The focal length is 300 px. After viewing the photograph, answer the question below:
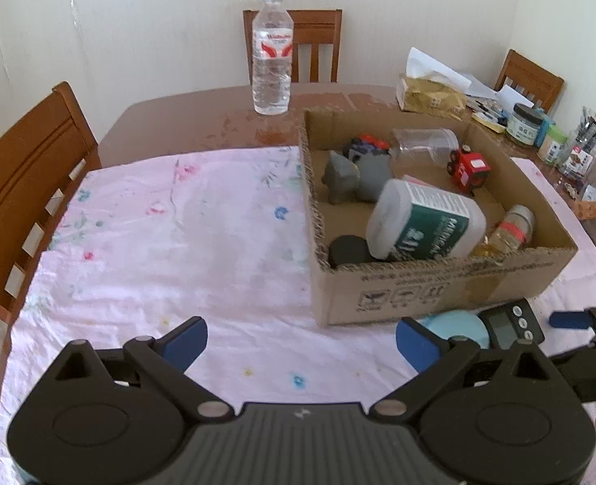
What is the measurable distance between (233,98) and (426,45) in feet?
3.603

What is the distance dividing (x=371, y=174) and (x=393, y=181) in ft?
0.242

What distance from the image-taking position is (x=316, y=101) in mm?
532

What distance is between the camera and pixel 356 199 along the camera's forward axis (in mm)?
298

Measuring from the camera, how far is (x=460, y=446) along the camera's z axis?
0.139 feet

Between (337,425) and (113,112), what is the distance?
1508 mm

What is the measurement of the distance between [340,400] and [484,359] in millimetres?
141

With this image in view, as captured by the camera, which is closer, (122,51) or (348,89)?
(348,89)

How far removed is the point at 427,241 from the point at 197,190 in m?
0.259

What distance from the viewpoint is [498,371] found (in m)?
0.065

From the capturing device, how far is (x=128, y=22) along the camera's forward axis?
0.830 m

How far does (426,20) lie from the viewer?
0.991 metres

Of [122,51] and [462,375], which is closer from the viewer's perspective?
[462,375]

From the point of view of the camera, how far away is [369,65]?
1160 mm

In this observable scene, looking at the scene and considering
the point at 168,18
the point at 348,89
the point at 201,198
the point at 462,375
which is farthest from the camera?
the point at 168,18

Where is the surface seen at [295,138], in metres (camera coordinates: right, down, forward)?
(-0.004, -0.155, 0.432)

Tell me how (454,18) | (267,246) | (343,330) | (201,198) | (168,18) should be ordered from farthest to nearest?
(454,18) → (168,18) → (201,198) → (267,246) → (343,330)

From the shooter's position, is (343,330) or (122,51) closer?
(343,330)

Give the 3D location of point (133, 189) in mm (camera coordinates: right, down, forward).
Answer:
(-211, -69, 343)

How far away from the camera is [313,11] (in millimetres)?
929

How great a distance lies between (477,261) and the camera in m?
0.181

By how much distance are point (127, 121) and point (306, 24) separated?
33.52 inches

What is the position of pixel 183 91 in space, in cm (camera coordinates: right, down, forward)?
(-49.8, -65.8, 112.6)
